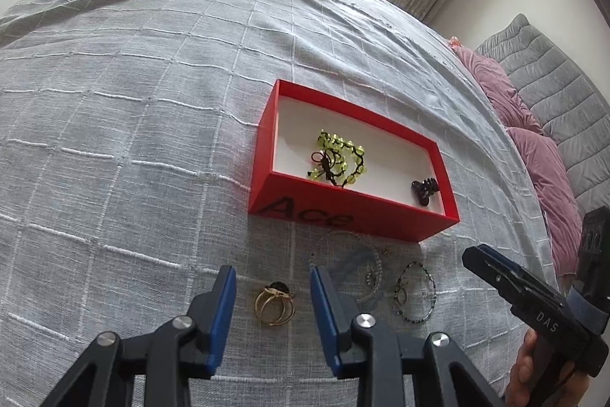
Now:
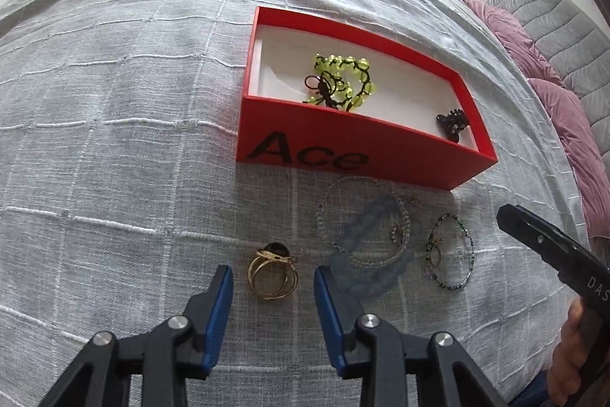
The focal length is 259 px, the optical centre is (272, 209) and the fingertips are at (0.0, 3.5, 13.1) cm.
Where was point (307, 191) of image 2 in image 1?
[302, 241]
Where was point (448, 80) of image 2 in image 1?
[426, 149]
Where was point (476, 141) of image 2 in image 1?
[443, 205]
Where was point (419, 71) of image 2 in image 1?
[402, 141]
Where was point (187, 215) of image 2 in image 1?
[209, 255]
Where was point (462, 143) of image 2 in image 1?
[431, 206]
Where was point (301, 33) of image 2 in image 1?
[309, 106]
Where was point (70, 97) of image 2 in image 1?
[96, 127]
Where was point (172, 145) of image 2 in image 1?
[195, 193]
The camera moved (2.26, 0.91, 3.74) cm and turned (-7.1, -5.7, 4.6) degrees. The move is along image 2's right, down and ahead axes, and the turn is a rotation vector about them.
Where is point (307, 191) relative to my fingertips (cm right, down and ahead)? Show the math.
In image 1: (302, 241)
Lens distortion: too large to triangulate
Depth ≈ 15.6 cm
Right of the camera = (x - centre x) * depth / focal length = (307 - 272) * 15.6 / 259 = 2.1 cm
Down from the camera = (y - centre y) * depth / focal length = (191 - 209) * 15.6 / 259 = -1.1 cm
From the fingertips = (right, down, depth) - fingertips = (2.1, -1.1, 15.6) - (0.0, 3.5, 13.1) = (2.1, -4.6, 2.5) cm
Between the fingers? no
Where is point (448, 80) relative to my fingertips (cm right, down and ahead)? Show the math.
In image 1: (426, 149)
Lens distortion: too large to triangulate
Depth ≈ 16.7 cm
Right of the camera ≈ 15.6 cm
Down from the camera ≈ -11.3 cm
From the fingertips = (right, down, depth) - fingertips = (15.6, -11.3, 16.7) - (0.0, 3.5, 13.1) = (15.6, -14.8, 3.6) cm
Between the fingers? no
